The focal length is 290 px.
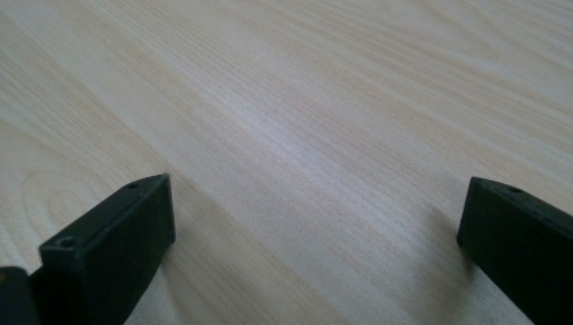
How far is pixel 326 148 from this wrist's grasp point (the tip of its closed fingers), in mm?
14

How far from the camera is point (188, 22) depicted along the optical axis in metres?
0.145

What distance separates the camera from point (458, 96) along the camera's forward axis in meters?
0.125

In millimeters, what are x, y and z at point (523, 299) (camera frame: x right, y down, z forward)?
(52, 30, 64)

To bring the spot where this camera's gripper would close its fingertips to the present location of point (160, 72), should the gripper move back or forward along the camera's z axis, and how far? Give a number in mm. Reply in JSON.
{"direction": "forward", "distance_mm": 18}

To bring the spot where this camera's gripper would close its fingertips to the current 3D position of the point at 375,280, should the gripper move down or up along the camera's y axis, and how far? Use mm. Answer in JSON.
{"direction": "down", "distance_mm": 31}

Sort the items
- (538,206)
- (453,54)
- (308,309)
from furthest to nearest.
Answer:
(453,54) > (308,309) > (538,206)

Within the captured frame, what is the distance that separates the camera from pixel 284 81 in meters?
0.128

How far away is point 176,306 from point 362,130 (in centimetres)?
9.0

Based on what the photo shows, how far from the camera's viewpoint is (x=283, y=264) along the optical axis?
0.095m

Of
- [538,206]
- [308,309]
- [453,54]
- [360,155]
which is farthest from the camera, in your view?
[453,54]

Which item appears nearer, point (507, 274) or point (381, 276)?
point (507, 274)

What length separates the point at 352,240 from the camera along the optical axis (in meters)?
0.099

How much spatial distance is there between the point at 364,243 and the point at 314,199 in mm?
22

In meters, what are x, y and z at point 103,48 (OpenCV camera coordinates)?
(-0.086, -0.054, 0.137)

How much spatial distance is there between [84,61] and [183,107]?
0.182ft

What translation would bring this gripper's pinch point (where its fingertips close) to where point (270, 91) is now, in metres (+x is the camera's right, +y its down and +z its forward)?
(-0.015, -0.037, 0.014)

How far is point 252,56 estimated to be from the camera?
13.5cm

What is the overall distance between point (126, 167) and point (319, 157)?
0.239 feet

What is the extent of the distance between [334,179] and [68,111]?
0.368 feet

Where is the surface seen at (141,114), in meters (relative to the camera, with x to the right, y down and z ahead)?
(-0.059, -0.020, 0.120)

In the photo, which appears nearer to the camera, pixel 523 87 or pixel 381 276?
pixel 381 276

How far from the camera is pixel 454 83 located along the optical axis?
129 millimetres

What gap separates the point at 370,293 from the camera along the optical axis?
92 millimetres

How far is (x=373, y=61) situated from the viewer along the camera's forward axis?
134mm

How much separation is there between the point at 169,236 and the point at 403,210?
80 millimetres
